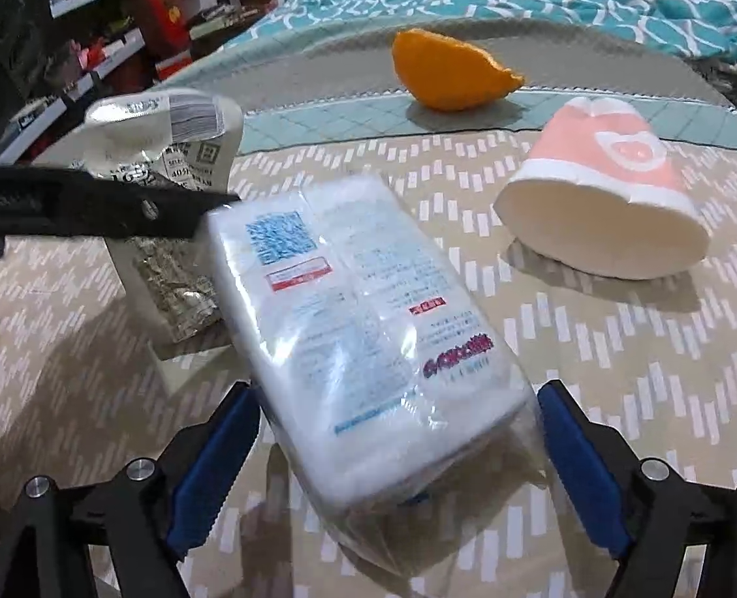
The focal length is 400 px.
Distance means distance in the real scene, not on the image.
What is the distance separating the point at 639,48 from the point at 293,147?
0.457 metres

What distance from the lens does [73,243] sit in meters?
0.258

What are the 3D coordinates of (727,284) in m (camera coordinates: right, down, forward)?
(0.167, -0.006, 0.134)

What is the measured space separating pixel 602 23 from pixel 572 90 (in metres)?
0.366

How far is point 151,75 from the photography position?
1690 mm

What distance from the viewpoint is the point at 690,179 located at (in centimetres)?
18.4

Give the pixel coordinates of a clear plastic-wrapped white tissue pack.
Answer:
[371,338]

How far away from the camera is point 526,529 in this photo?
3.96 inches

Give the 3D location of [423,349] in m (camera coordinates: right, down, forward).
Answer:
(0.013, 0.012, 0.098)

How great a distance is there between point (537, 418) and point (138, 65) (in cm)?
227.1

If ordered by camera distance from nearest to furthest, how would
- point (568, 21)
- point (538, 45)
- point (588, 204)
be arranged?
point (588, 204), point (538, 45), point (568, 21)

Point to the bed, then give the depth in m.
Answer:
(724, 364), 0.113 m

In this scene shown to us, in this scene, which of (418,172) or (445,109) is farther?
(445,109)

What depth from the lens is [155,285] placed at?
0.153 meters

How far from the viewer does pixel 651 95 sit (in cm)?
26.8

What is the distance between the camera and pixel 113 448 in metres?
0.141

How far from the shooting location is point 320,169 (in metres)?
0.244

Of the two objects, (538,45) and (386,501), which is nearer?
(386,501)

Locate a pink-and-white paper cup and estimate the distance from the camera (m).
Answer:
(600,207), 0.133 m

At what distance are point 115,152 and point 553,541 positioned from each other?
0.223 m
